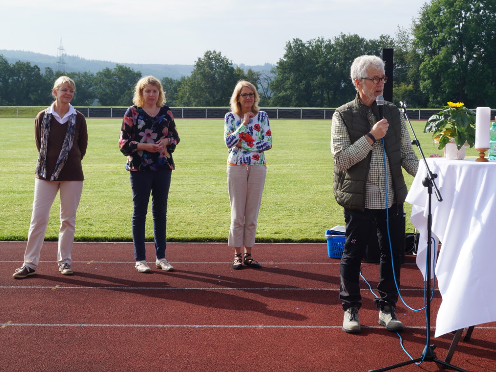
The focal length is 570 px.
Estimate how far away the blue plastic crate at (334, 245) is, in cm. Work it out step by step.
Opposite edges: (335, 231), (335, 258)
Physical size ≈ 33.1 cm
Size in the image = 258 − 231 = 27 px
Depth = focal length × physical size ÷ size in the image = 570 × 33.1 ÷ 27 = 698.8 cm
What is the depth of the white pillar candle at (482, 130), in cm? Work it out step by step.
Opposite edges: (483, 107), (481, 148)
Physical size ≈ 29.0 cm
Size in the image = √((483 − 481)² + (148 − 107)²) = 41 px
Depth = focal length × physical size ÷ size in the image = 570 × 29.0 ÷ 41 = 403.2 cm
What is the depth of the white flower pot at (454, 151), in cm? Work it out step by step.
Opposite edges: (444, 146), (467, 146)
Physical size ≈ 17.5 cm
Size in the image = 467 − 444 = 23 px
Depth = focal length × physical size ÷ size in the image = 570 × 17.5 ÷ 23 = 433.7 cm
